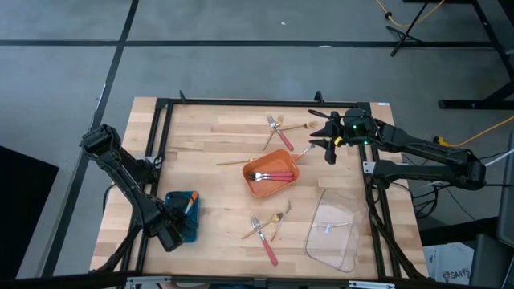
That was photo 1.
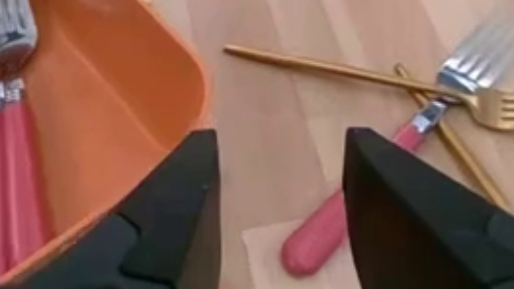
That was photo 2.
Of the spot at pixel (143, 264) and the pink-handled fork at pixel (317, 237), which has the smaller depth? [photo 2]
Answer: the spot at pixel (143, 264)
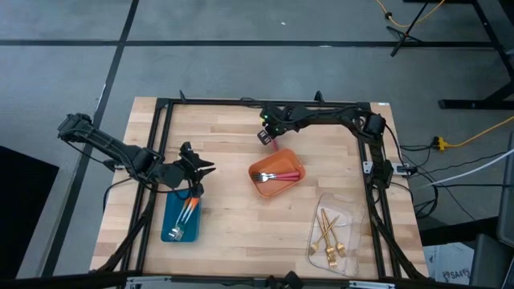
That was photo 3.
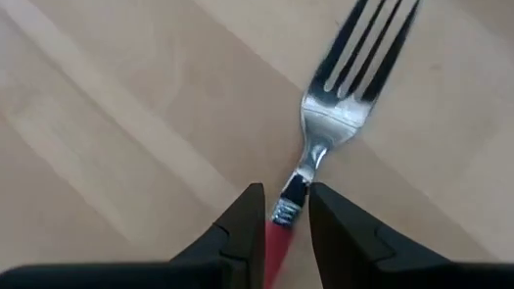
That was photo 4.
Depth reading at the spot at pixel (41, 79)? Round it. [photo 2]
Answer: 34 cm
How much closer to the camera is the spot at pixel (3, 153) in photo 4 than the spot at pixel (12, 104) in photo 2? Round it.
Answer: 18 cm
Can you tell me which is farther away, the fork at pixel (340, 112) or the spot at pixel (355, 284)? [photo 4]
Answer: the fork at pixel (340, 112)
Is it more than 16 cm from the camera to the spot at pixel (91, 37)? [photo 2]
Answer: yes
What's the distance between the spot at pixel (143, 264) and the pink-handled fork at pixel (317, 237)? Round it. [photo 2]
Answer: 25 cm
